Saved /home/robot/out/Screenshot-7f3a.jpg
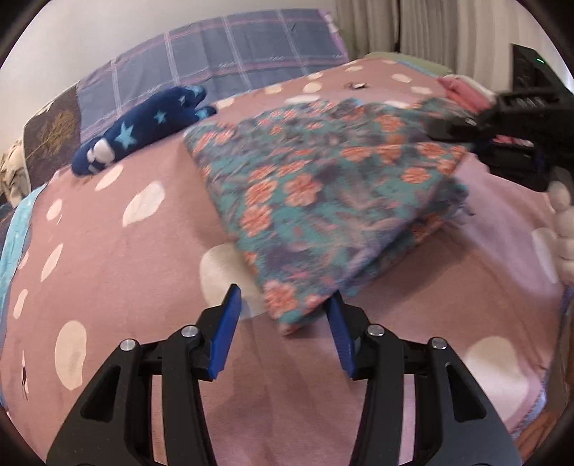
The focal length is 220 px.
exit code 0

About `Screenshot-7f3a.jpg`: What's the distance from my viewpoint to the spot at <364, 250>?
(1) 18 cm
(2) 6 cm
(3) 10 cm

3

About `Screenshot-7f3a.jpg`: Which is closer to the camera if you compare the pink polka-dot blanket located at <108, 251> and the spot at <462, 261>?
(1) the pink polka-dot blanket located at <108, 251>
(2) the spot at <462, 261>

2

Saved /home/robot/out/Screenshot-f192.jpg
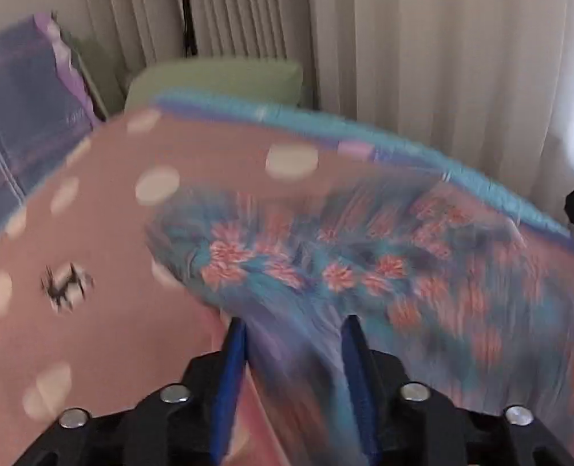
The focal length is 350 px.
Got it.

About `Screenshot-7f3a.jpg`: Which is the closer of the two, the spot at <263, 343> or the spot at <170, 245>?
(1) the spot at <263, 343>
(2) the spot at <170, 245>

1

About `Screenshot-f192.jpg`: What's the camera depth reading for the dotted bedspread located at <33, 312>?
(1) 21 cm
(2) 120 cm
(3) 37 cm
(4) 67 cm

3

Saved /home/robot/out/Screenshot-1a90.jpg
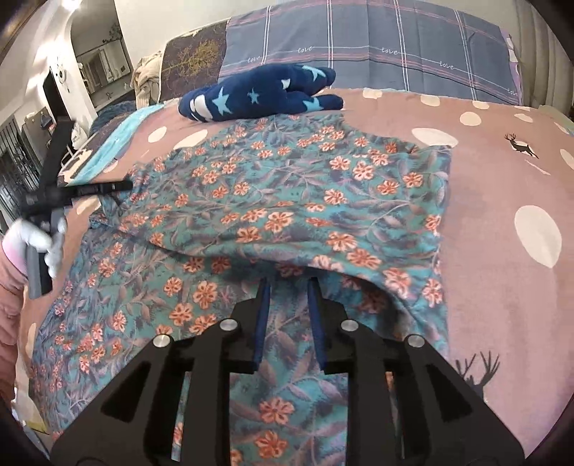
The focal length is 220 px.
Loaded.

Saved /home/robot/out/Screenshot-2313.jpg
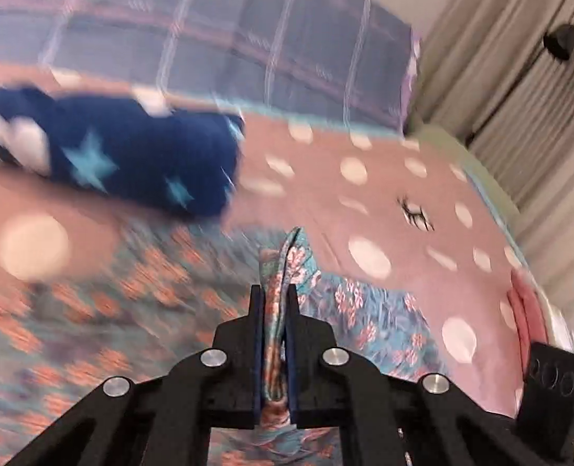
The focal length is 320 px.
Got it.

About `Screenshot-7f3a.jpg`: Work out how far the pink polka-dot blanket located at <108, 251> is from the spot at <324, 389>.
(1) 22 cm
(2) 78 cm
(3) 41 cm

1

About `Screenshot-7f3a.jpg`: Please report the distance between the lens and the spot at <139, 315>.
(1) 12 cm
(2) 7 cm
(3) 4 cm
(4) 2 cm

1

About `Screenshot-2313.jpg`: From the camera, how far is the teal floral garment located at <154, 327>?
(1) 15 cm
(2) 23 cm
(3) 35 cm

2

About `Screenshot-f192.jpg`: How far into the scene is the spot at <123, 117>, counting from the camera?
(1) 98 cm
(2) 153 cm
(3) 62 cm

3

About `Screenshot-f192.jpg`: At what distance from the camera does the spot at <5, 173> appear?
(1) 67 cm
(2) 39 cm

1

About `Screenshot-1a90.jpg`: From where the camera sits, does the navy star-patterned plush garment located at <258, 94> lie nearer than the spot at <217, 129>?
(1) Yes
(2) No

1

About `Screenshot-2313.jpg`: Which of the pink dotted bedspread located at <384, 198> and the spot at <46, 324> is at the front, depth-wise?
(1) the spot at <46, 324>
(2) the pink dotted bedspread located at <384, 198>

1

